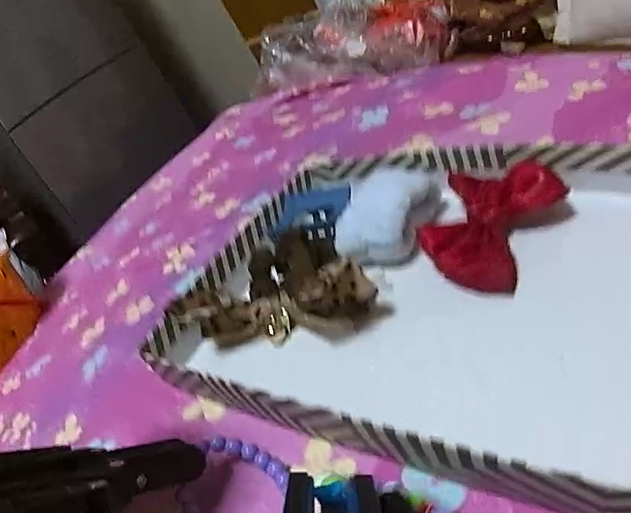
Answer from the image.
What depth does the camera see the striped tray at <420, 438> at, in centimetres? Around 15.0 cm.
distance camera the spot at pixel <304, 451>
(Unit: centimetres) Around 21.6 cm.
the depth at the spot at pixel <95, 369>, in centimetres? Around 39.7 cm.
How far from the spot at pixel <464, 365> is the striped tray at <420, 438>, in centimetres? Around 7.4 cm.
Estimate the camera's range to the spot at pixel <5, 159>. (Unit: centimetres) Around 119.9 cm.
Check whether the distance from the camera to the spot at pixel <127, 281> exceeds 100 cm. No.
